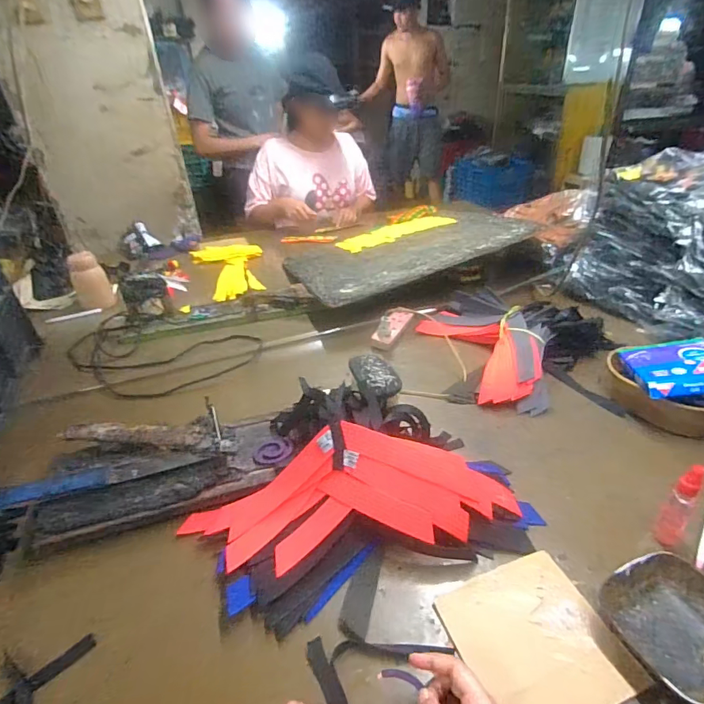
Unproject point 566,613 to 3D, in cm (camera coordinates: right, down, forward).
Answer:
(23.4, 28.7, 45.4)

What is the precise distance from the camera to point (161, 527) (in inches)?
22.73

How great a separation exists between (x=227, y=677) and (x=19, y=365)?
778mm

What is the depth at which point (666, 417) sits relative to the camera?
674mm

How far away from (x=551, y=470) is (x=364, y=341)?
1.651 feet

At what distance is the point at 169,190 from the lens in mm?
1686

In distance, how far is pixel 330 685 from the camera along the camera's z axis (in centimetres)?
42.0

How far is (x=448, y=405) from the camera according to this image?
0.77m

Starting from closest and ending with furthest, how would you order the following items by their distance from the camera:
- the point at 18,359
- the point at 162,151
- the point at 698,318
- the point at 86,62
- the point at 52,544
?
the point at 52,544
the point at 698,318
the point at 18,359
the point at 86,62
the point at 162,151

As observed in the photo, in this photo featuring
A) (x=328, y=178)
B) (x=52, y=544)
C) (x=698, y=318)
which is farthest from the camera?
(x=328, y=178)

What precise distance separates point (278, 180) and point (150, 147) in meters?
0.47

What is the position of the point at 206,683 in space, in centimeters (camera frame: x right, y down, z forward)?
(-14.7, 33.7, 43.7)

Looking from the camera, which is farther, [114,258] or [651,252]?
[114,258]

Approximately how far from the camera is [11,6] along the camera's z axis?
51.72 inches

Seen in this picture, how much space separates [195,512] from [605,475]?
1.911 feet

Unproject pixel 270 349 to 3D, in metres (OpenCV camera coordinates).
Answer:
(-0.175, -0.003, 0.966)

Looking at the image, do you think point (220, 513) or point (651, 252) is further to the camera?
point (651, 252)

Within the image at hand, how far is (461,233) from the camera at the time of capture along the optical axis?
122.9 cm

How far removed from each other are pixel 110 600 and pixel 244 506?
17.5cm

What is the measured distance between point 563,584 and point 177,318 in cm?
96.8

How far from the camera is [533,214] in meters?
1.26

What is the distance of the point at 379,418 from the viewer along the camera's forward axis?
591mm

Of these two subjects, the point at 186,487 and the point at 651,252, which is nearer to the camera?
the point at 186,487
